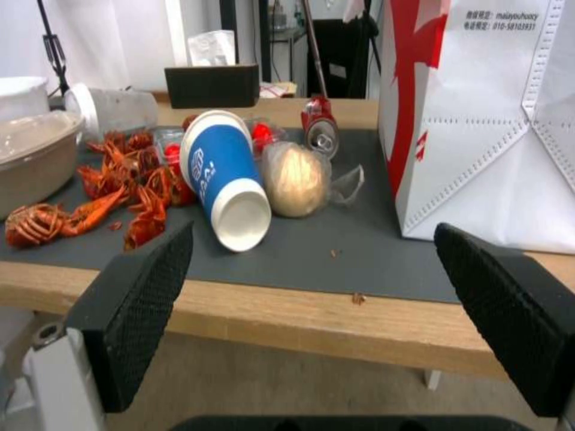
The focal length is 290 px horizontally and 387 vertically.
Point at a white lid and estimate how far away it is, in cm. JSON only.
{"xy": [29, 135], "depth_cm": 43.4}
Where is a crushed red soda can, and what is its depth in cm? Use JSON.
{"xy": [318, 121], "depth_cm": 44.5}
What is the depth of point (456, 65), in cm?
24.4
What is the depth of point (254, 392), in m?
1.061
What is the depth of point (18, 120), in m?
0.442
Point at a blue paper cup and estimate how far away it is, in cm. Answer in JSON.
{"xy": [216, 159], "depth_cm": 30.0}
